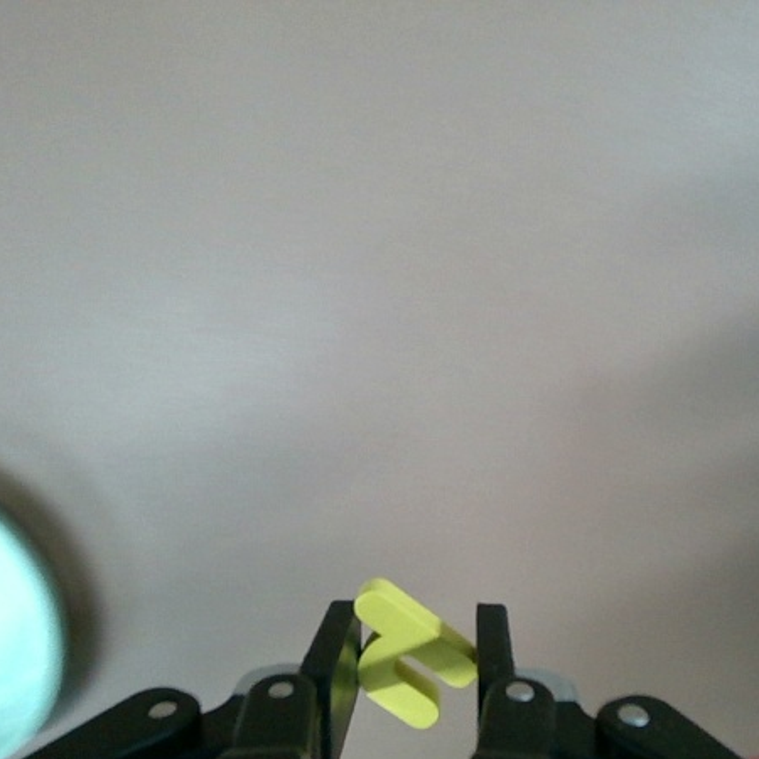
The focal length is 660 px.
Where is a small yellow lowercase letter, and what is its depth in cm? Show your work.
Position in the image: (405, 651)
Edge pixels: (371, 697), (432, 614)
Span in pixels = √((432 - 371)² + (697 - 614)²) = 103 px
True span ≈ 2.4 cm
Depth = focal length × true span / span in pixels = 660 × 2.4 / 103 = 15.4 cm
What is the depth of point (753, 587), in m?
0.36
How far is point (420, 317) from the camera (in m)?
0.34
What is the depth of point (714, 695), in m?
0.37
